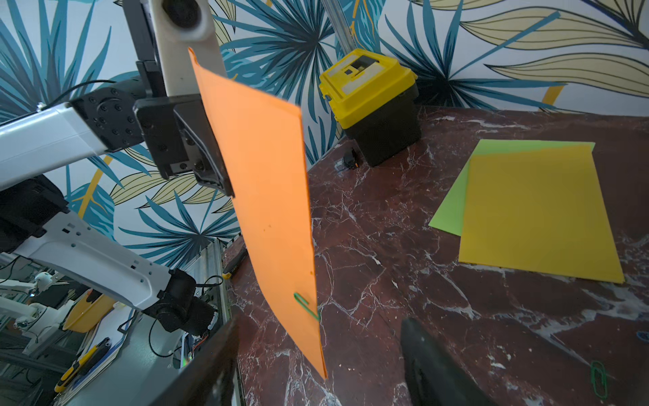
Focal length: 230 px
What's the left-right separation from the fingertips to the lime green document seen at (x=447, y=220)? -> Something like 21.4 cm right.
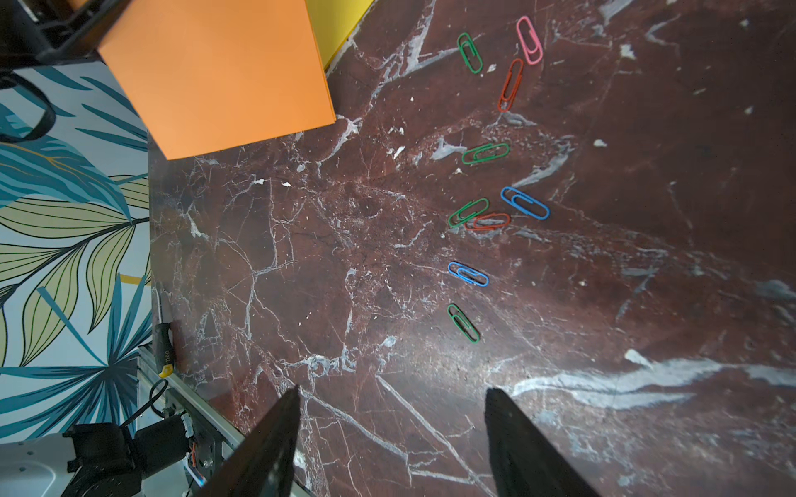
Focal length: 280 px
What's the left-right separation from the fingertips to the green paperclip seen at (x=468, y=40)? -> Something like 4.8 cm right.
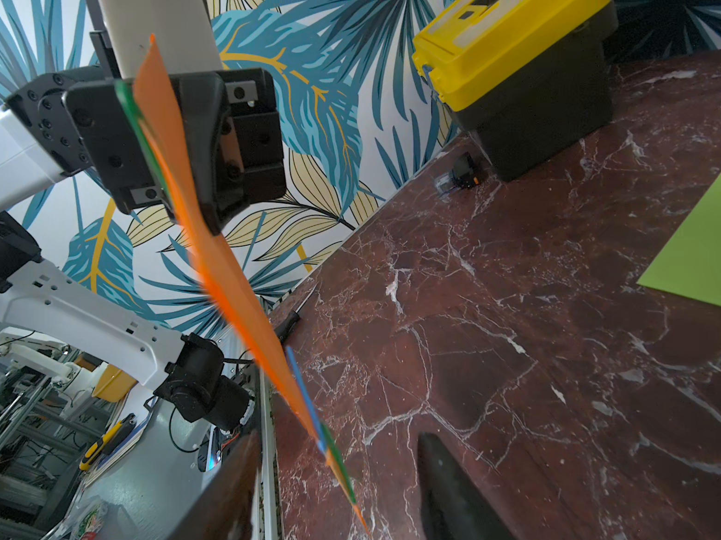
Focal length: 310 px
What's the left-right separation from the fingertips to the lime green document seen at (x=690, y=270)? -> Something like 28.0 cm right.
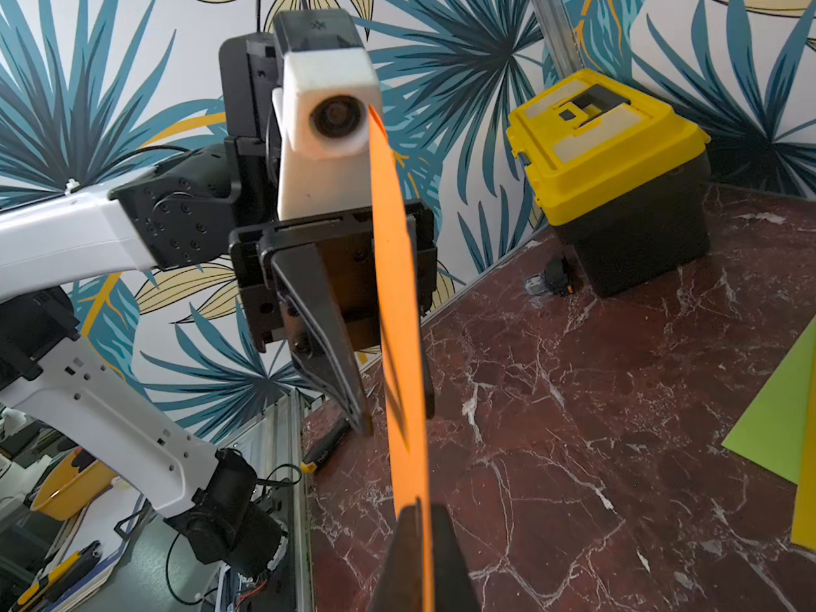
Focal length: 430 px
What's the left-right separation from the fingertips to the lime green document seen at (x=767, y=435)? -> Something like 28.2 cm right.
